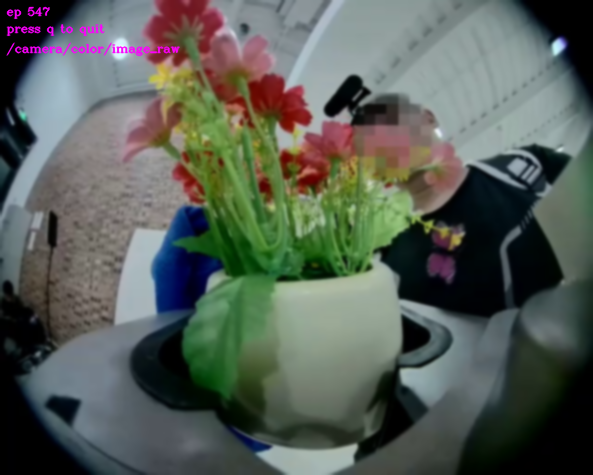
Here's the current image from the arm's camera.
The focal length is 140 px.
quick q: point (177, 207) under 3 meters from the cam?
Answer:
yes
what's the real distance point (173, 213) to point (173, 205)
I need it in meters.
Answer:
0.11 meters
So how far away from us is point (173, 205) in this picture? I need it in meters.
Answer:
1.27 meters
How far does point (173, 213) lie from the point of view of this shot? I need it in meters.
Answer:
1.25 meters
